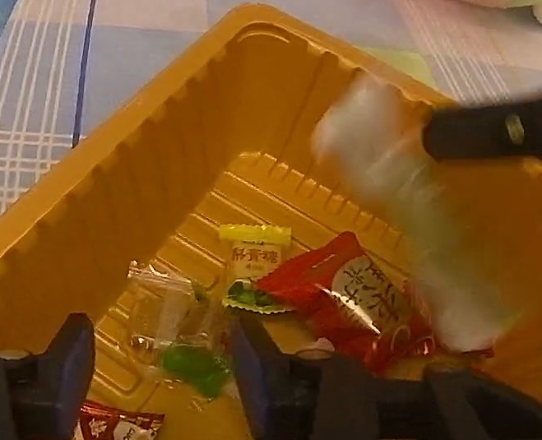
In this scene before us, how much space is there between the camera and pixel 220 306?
24.6cm

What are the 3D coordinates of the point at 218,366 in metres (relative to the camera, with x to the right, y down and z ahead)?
(-0.019, 0.057, 0.233)

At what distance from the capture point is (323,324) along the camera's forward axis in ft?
0.779

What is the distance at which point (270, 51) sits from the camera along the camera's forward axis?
0.280 meters

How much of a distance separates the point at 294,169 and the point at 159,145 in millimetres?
90

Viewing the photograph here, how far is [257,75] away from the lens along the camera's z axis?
286mm

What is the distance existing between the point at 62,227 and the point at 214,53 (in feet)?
0.339

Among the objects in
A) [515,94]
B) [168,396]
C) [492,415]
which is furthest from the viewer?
[515,94]

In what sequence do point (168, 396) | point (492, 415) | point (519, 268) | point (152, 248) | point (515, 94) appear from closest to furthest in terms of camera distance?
point (492, 415), point (168, 396), point (152, 248), point (519, 268), point (515, 94)

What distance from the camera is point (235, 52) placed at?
0.269 metres

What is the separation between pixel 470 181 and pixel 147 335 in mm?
159

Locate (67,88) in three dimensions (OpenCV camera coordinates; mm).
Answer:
(-110, -72, 317)

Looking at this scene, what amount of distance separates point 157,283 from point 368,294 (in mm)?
86

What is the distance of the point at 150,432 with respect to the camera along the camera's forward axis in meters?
0.207

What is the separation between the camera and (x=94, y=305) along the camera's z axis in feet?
0.768

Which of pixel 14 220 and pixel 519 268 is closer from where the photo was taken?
pixel 14 220

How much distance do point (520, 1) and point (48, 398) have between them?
464 millimetres

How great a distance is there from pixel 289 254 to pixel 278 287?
36 millimetres

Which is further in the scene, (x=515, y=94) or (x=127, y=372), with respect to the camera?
(x=515, y=94)

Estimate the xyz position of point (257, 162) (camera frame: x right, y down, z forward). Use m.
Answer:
(-0.006, -0.029, 0.307)

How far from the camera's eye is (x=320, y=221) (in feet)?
0.968

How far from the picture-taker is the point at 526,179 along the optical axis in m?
0.264
